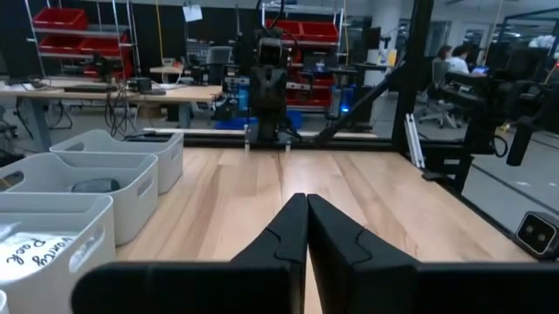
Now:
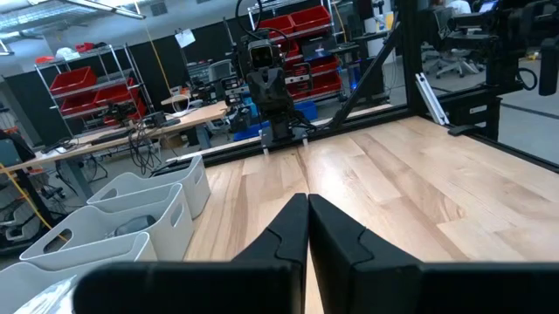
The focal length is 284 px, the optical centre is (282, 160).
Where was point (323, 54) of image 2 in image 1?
[322, 69]
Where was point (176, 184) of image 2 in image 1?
[152, 155]
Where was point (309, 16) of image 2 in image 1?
[319, 29]
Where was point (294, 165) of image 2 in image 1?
[272, 168]
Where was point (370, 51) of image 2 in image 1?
[366, 79]
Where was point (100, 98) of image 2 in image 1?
[85, 46]
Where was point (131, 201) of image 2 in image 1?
[99, 160]
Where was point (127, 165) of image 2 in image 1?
[96, 122]
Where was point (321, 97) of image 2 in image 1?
[309, 109]
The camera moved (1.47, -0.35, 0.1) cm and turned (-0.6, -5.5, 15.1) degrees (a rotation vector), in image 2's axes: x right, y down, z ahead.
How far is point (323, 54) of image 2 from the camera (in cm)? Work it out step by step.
In image 1: (322, 69)
Lens distortion: small
Without the rotation = (322, 69) rotated by (0.6, 5.5, -15.1) degrees = (324, 53)
Shift in x = 324 − 323 = 1 px, too small to triangulate
Depth ≈ 369.8 cm
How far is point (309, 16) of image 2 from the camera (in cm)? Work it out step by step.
In image 1: (319, 29)
Lens distortion: small
Without the rotation = (319, 29) rotated by (0.6, 5.5, -15.1) degrees = (310, 15)
Shift in x = 310 − 309 = 1 px, too small to triangulate
Depth ≈ 391.3 cm
